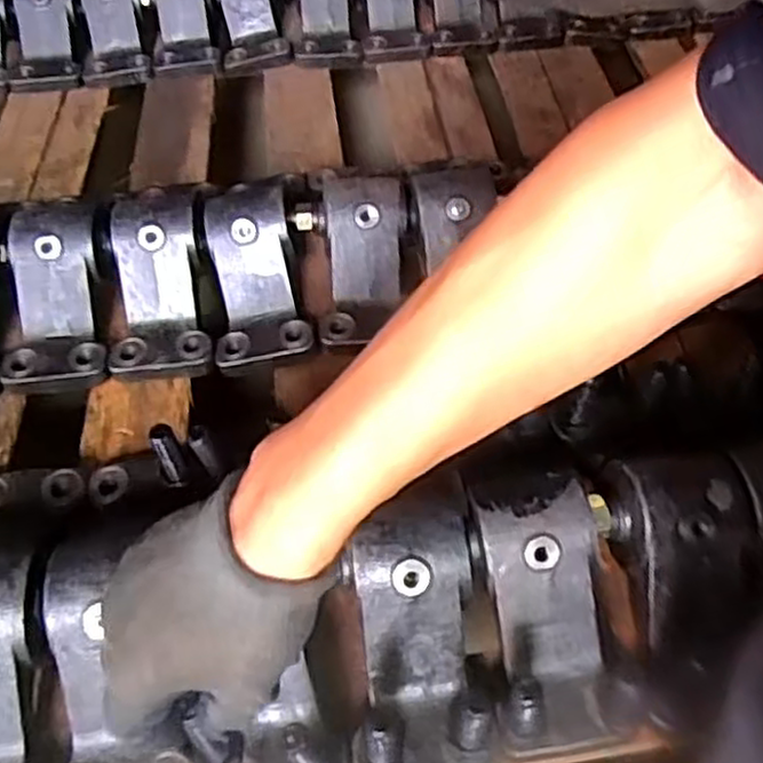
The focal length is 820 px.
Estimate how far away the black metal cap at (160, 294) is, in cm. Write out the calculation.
Edge pixels: (153, 190), (162, 375)
Physical size ≈ 15.2 cm
Size in pixels = √((162 − 153)² + (375 − 190)²) = 185 px
Depth = focal length × physical size / size in pixels = 820 × 15.2 / 185 = 67.4 cm
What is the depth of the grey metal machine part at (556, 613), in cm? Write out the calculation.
Edge pixels: (534, 467), (576, 750)
Physical size ≈ 17.1 cm
Size in pixels = √((576 − 534)² + (750 − 467)²) = 286 px
Depth = focal length × physical size / size in pixels = 820 × 17.1 / 286 = 49.0 cm
